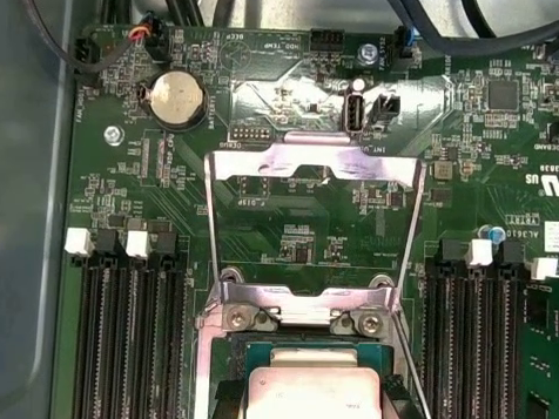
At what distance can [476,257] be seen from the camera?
0.152 metres

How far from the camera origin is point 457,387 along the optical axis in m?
0.164

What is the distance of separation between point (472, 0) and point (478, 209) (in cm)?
8.3

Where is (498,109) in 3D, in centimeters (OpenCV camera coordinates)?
(8.3, -3.8, 17.4)

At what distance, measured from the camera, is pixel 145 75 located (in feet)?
0.582

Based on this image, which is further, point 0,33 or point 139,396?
point 139,396

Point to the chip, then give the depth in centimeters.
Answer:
(310,404), 14.3 centimeters

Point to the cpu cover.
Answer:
(317, 166)

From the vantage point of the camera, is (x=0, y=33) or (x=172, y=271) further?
(x=172, y=271)

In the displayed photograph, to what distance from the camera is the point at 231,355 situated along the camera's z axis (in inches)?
6.33

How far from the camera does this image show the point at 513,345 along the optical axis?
16.2 centimetres

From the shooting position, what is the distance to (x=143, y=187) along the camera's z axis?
6.86 inches

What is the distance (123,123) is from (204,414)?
11.1 centimetres

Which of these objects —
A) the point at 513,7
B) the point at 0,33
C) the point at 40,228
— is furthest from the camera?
the point at 513,7

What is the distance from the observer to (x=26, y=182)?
0.152 meters

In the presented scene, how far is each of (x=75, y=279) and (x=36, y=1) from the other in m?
0.096

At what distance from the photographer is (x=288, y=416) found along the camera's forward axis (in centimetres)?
14.3

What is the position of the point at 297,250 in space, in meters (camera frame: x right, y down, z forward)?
(0.007, 0.015, 0.171)

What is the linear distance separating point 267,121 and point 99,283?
85 mm
